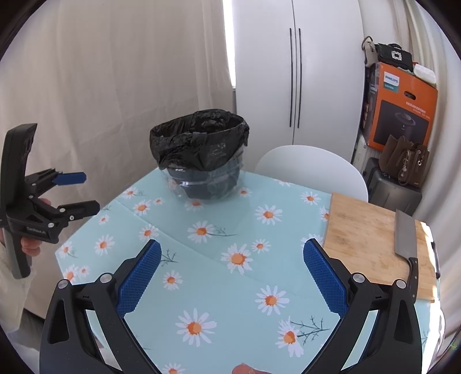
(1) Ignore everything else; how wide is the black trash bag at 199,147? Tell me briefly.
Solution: 18.3 cm wide.
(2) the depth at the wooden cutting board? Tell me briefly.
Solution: 29.7 cm from the camera.
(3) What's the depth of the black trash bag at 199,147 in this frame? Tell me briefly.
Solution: Maybe 32.4 cm.
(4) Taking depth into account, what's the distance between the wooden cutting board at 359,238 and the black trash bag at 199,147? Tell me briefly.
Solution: The distance is about 38.4 cm.
